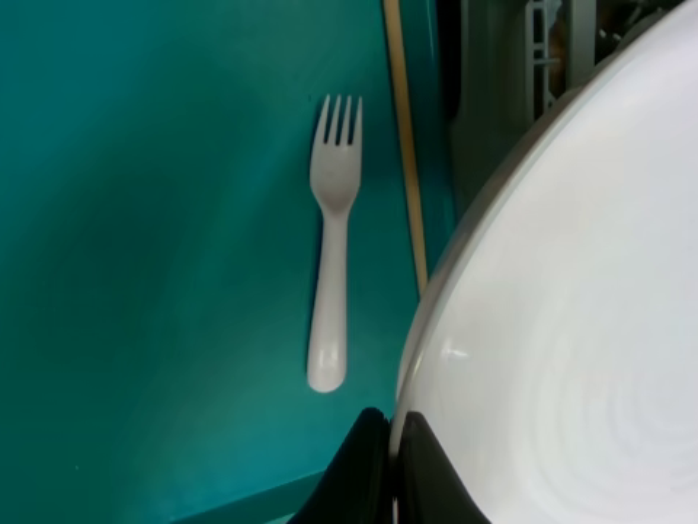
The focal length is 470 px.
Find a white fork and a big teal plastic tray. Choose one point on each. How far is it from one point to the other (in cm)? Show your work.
White fork: pixel (335, 157), depth ≈ 23.2 cm
Big teal plastic tray: pixel (124, 409), depth ≈ 24.2 cm
Offset across the image ≈ 16.8 cm
Depth offset = 24.2 − 23.2 = 1.0 cm
Straight-line distance = √(offset across the image² + depth offset²) = √(16.8² + 1.0²) = 16.8 cm
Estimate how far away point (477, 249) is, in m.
0.095
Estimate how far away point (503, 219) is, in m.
0.096
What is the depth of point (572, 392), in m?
0.125
